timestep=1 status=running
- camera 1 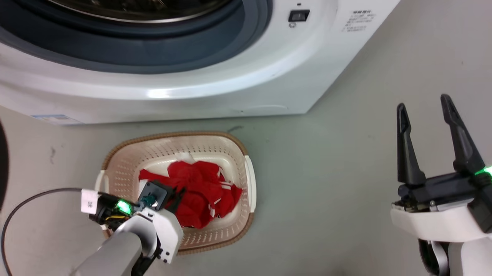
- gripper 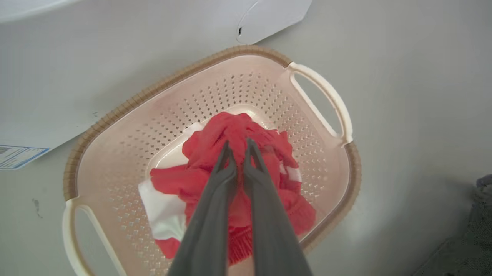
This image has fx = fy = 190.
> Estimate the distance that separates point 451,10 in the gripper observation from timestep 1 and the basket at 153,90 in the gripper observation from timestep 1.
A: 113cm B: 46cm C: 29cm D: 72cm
D
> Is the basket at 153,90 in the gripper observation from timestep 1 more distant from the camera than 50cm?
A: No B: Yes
A
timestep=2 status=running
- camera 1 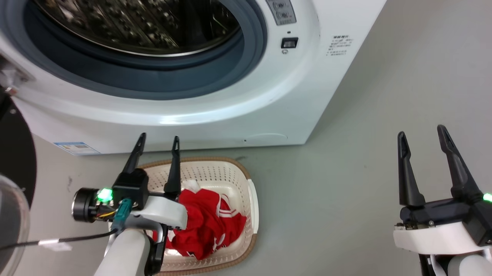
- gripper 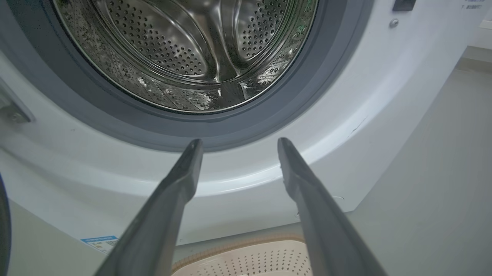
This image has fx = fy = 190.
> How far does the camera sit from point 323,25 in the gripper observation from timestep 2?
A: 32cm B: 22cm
B
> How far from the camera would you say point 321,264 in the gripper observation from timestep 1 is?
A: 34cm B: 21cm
A
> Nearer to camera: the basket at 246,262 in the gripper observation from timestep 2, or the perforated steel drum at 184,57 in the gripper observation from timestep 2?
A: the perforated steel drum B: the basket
B
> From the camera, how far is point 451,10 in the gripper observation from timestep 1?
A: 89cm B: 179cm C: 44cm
C
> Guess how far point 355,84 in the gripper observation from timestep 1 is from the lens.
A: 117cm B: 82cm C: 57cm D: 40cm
D
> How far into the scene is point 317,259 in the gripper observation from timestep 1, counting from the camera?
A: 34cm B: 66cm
A
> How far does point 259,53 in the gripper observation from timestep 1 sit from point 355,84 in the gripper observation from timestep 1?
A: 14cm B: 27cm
B
